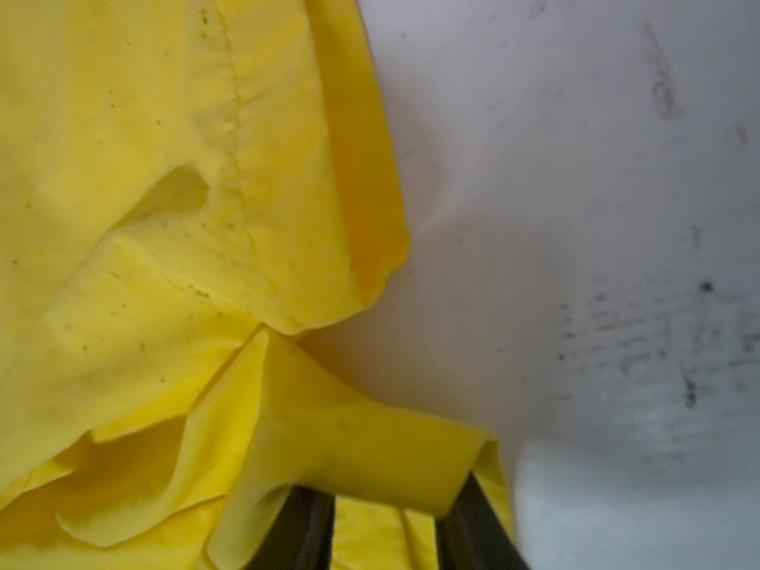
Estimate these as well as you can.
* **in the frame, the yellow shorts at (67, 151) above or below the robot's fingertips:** above
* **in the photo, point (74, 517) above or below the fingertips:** below
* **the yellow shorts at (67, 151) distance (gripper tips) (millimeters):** 149
